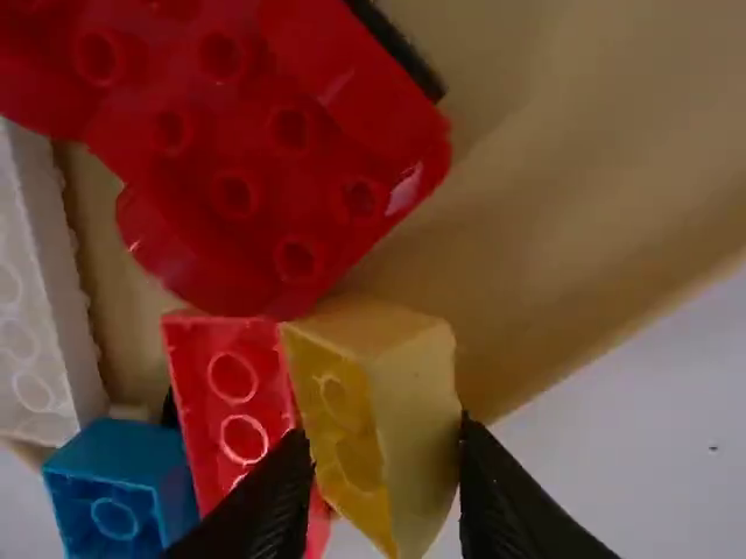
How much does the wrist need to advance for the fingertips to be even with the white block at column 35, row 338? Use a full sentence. In the pointing direction, the distance still to close between the jaws and the white block at column 35, row 338 is 1.1 inches.
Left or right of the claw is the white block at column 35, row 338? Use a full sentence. To line up with the white block at column 35, row 338, the gripper must shift left.
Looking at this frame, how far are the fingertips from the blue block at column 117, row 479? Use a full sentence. The distance from the fingertips to the blue block at column 117, row 479 is 2.5 inches.
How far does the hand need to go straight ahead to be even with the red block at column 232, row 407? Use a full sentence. The approach-axis offset between the TCP and the red block at column 232, row 407 is 0.3 inches.
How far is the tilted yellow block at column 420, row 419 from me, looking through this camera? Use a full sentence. The depth at the tilted yellow block at column 420, row 419 is 3.3 inches.
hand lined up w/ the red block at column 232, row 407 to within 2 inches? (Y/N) Y
